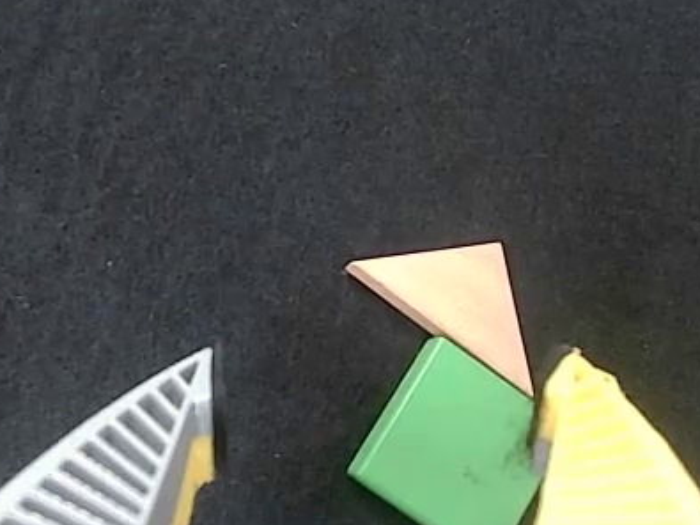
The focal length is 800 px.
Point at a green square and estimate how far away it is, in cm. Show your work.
Pixel: (445, 454)
Endpoints: (389, 403), (531, 497)
Span in pixels = √((531 - 389)² + (497 - 403)²) = 170 px
Real span ≈ 3.5 cm
Depth = focal length × real span / span in pixels = 800 × 3.5 / 170 = 16.5 cm
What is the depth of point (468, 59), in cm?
19.1
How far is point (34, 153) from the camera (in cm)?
17.3
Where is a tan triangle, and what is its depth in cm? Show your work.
Pixel: (456, 291)
Endpoints: (436, 333), (492, 243)
Span in pixels = √((492 - 436)² + (333 - 243)²) = 106 px
Real span ≈ 2.5 cm
Depth = focal length × real span / span in pixels = 800 × 2.5 / 106 = 18.9 cm
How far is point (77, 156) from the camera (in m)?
0.174
